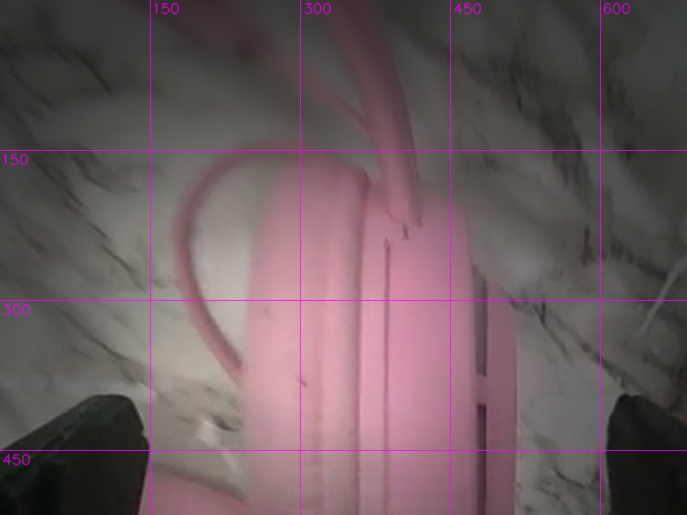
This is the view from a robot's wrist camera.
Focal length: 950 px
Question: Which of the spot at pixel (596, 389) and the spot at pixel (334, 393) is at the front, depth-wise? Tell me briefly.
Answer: Looks like the spot at pixel (334, 393).

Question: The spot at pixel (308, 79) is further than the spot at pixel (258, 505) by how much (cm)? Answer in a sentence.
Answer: The gap is 10.2 centimetres.

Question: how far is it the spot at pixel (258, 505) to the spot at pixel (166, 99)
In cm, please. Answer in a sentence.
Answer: It's about 14.4 centimetres.

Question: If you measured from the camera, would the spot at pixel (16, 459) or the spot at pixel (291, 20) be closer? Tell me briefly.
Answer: Should be the spot at pixel (16, 459).

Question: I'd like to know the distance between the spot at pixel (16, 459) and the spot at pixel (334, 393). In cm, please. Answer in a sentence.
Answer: My estimate is 5.2 centimetres.

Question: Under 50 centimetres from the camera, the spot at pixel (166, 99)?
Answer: Yes.

